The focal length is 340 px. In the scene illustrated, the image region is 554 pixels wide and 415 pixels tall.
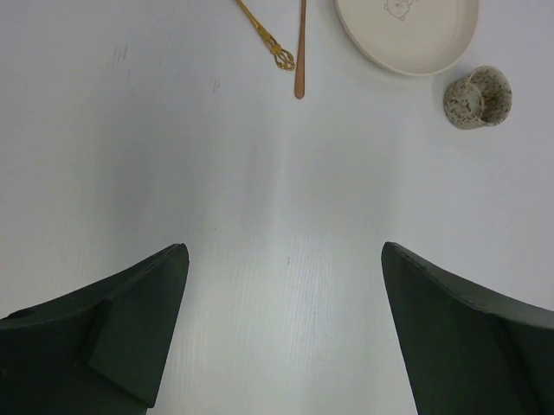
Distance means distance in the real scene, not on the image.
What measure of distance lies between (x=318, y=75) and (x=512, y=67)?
292mm

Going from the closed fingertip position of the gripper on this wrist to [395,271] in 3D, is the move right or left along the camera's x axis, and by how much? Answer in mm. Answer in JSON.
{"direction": "right", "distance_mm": 43}

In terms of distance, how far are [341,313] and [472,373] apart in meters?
0.315

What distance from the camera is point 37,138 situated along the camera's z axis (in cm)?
29.7

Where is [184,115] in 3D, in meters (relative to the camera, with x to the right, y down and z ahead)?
(-0.095, -0.092, 0.333)

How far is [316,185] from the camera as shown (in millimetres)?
372

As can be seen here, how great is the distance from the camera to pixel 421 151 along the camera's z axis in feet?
1.353

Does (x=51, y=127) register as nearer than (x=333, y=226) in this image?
Yes

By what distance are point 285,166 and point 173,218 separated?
12.6 centimetres

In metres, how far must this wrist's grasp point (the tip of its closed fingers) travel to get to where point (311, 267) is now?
0.228

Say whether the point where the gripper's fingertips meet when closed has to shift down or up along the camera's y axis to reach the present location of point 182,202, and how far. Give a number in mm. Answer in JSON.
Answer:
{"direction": "up", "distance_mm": 24}

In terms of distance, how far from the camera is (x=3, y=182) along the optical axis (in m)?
0.289

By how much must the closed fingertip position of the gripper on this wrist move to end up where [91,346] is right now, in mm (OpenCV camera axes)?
(-45, 13, -72)

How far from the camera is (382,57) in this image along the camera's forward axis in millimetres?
398

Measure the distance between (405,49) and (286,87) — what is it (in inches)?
6.48

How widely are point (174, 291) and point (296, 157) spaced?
0.255m

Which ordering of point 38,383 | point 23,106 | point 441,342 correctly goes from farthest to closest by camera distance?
point 23,106 > point 441,342 > point 38,383

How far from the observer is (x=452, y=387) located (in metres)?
0.086

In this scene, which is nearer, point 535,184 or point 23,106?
point 23,106

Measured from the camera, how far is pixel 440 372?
0.093 meters

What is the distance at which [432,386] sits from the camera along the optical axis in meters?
0.098

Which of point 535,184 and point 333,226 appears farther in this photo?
point 535,184

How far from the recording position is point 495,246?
1.460 feet

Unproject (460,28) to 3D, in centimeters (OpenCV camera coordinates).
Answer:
(23.2, -23.2, 43.2)

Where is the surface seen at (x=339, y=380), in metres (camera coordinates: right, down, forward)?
(0.066, 0.195, 0.379)

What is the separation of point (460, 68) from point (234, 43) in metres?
0.293

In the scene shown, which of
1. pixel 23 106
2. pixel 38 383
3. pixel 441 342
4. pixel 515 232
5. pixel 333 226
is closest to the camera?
pixel 38 383
